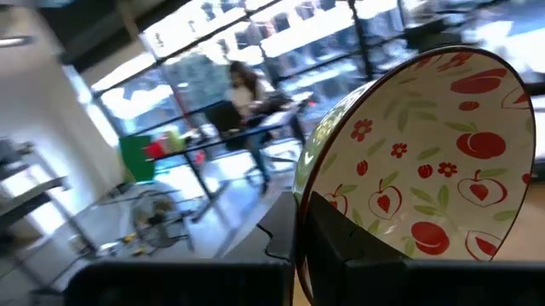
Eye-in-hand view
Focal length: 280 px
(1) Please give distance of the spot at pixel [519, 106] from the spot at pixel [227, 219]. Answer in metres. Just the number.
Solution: 2.555
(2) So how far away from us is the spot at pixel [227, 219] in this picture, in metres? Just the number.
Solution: 2.544
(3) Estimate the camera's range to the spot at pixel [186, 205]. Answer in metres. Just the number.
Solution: 3.125
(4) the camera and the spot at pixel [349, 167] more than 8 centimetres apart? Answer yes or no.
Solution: yes
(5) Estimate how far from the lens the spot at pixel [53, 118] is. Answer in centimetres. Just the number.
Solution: 352.8
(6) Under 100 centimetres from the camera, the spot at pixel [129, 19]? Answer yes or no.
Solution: no
